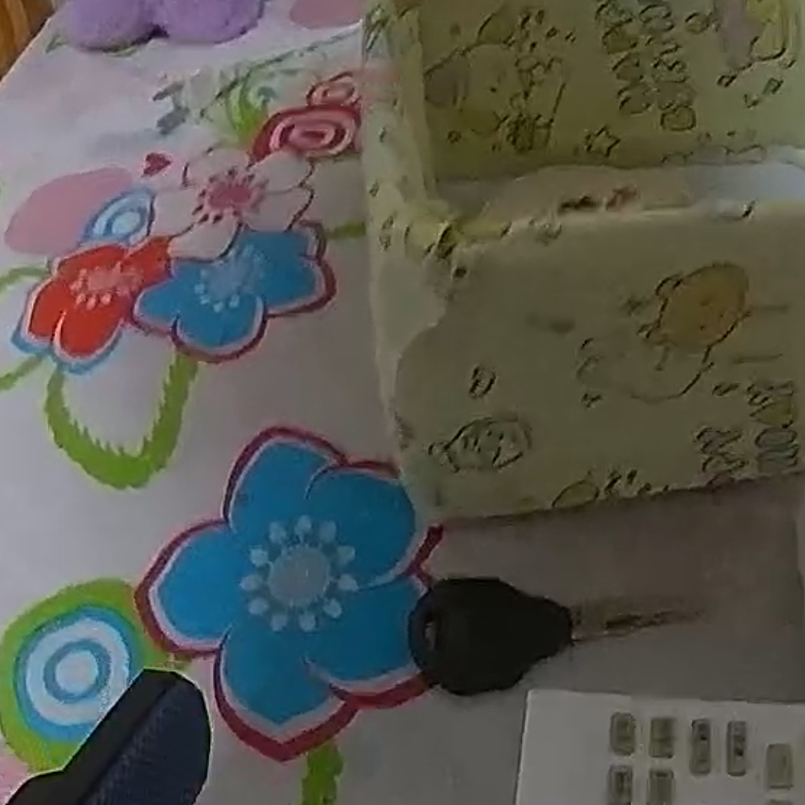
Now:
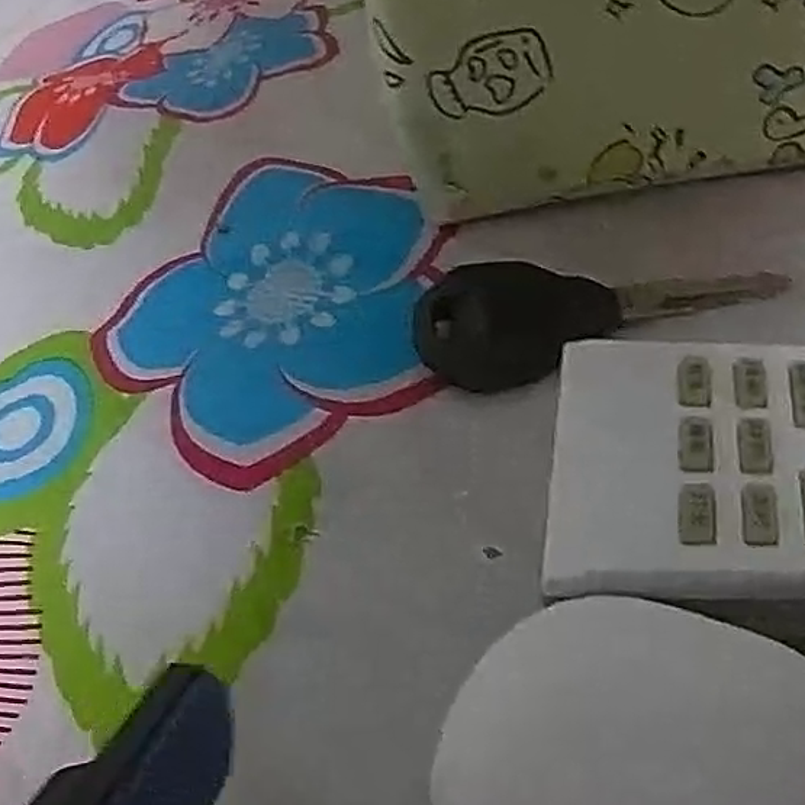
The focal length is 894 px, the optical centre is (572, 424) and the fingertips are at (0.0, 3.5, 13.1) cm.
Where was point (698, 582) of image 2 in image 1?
out of view
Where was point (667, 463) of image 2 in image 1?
[598, 799]
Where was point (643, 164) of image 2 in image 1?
[600, 494]
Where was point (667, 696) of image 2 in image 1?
out of view
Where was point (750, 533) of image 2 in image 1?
out of view
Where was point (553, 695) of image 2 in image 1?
out of view
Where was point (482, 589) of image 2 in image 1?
out of view
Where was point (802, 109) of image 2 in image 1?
[736, 455]
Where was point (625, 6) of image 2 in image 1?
[596, 398]
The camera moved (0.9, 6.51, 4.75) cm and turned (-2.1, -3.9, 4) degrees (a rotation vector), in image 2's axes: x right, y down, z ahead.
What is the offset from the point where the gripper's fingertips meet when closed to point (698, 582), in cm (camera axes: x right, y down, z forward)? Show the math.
Match in image 1: out of view, so can't triangulate
Depth by eye ≈ 11.9 cm
Right of the camera = (x - centre x) × depth / focal length = (698 - 572) × 11.9 / 894 = 1.7 cm
Down from the camera = (y - centre y) × depth / focal length = (582 - 424) × 11.9 / 894 = 2.1 cm
From the fingertips = (right, down, depth) - fingertips = (1.7, 2.1, 11.9) - (0.0, 3.5, 13.1) = (1.7, -1.4, -1.2) cm
Between the fingers? maybe
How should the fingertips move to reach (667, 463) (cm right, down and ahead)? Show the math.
Match in image 1: (598, 799)
Lens distortion: too large to triangulate
Depth by eye ≈ 13.0 cm
Right of the camera = (x - centre x) × depth / focal length = (667 - 572) × 13.0 / 894 = 1.4 cm
Down from the camera = (y - centre y) × depth / focal length = (463 - 424) × 13.0 / 894 = 0.6 cm
From the fingertips = (right, down, depth) - fingertips = (1.4, 0.6, 13.0) - (0.0, 3.5, 13.1) = (1.4, -2.9, -0.1) cm
Between the fingers? no
